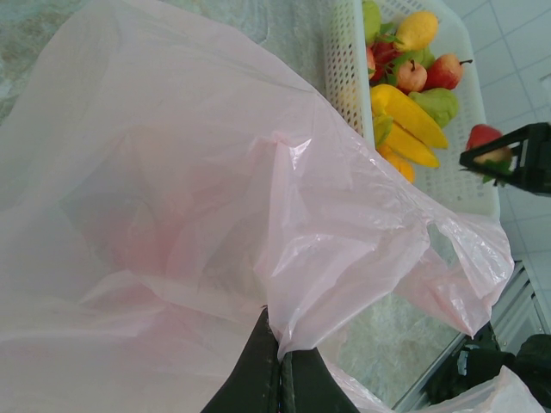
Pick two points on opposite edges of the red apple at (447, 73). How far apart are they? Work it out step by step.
Actual size ≈ 4.6 cm
Opposite edges: (432, 64), (459, 81)
Apparent size = √((459 - 432)² + (81 - 64)²) = 32 px
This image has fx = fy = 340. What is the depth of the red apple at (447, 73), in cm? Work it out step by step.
Depth = focal length × actual size / apparent size = 340 × 4.6 / 32 = 48.9 cm
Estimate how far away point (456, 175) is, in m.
0.510
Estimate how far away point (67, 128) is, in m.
0.274
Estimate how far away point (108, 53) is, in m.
0.288
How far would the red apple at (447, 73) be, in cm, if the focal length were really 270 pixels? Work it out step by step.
Depth = focal length × actual size / apparent size = 270 × 4.6 / 32 = 38.8 cm
